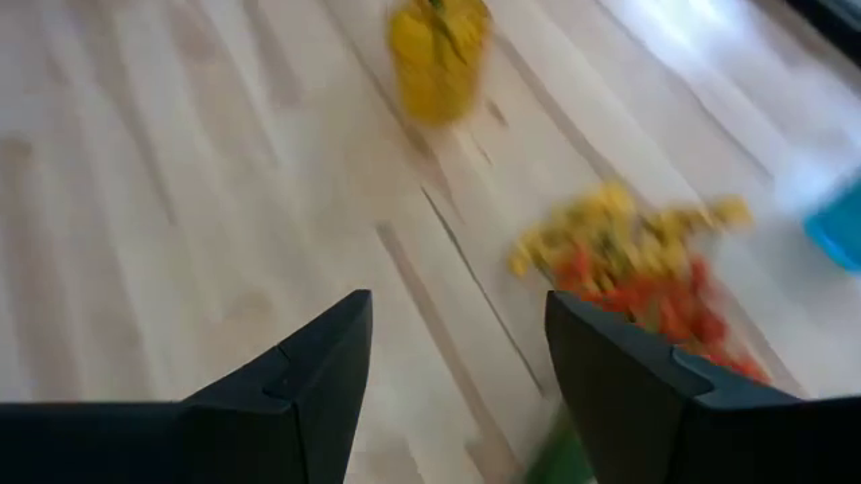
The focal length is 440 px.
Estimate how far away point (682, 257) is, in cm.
26.9
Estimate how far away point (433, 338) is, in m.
0.288
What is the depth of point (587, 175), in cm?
32.5
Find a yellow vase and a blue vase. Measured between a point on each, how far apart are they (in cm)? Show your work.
Yellow vase: at (437, 27), depth ≈ 28.2 cm
Blue vase: at (832, 226), depth ≈ 27.5 cm
Difference in the image plane ≈ 28.3 cm
Depth difference = 28.2 - 27.5 = 0.7 cm
Distance = sqrt(difference in the image plane^2 + depth difference^2) = sqrt(28.3^2 + 0.7^2) = 28.3 cm
